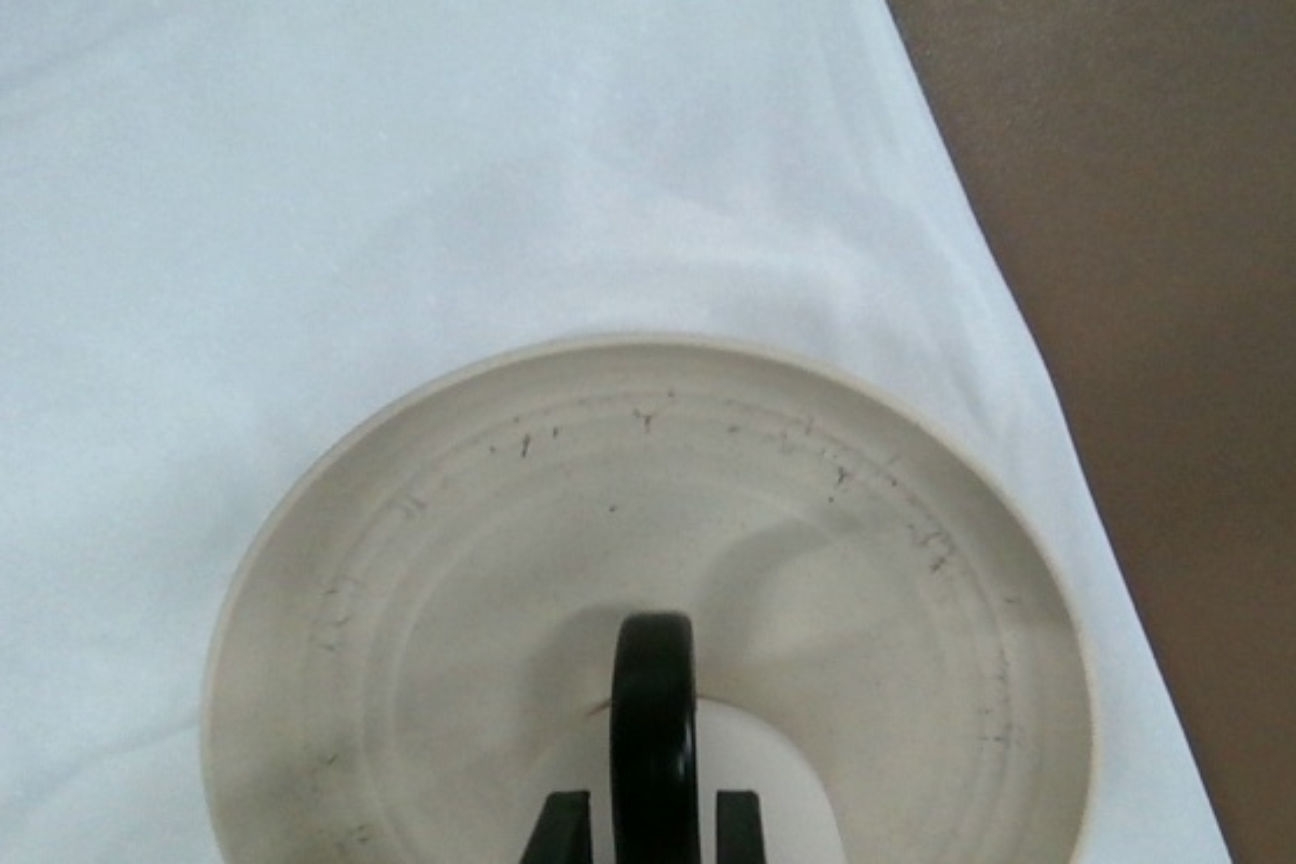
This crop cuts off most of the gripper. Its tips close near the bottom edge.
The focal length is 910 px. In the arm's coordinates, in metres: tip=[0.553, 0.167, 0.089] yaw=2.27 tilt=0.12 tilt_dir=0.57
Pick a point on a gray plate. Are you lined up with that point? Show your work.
Gray plate: pixel (428, 652)
Going straight down, the gripper lands at: (654, 810)
Error right in the image ≈ -0.066 m
Error up in the image ≈ 0.004 m
Image right, in the arm's axes = (cos(yaw), sin(yaw)) = (cos(2.27), sin(2.27)) = (-0.644, 0.765)
Image up, in the arm's axes = (-sin(yaw), cos(yaw)) = (-0.765, -0.644)
Move = error right × image right + error up × image up = -0.066 × (-0.644, 0.765) + 0.004 × (-0.765, -0.644) = (0.039, -0.053) m
New position = tip + move = (0.553, 0.167) + (0.039, -0.053) = (0.592, 0.114) m
Length of the move = √(0.039² + (-0.053)²) = 0.066 m
Lined up (within 0.02 m)? 0.066 ≥ 0.02, so no
